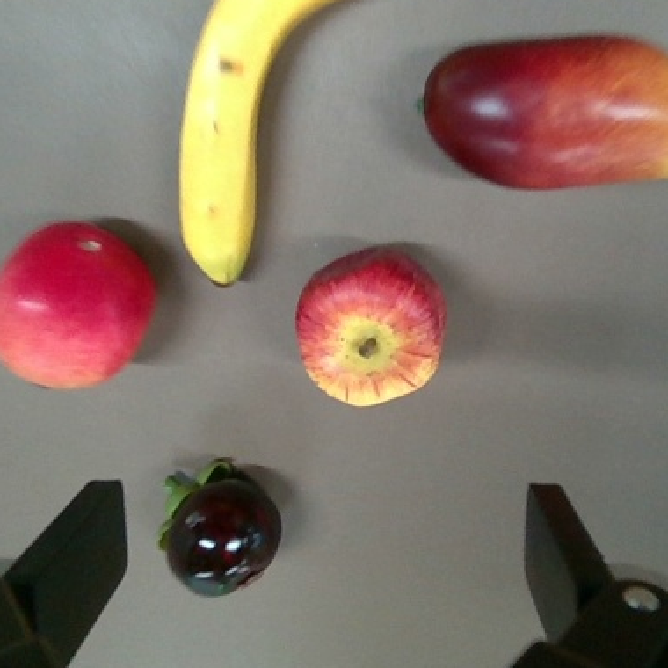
Prompt: Sweeping a sheet leftward across the whole view, which ends up covered last: the small round red apple at (71, 297) or the streaked red apple at (371, 312)?
Response: the small round red apple

Prompt: If the gripper were directly over the small round red apple at (71, 297) but should be over the streaked red apple at (371, 312), which way should it shift to correct the error, left or right?
Response: right

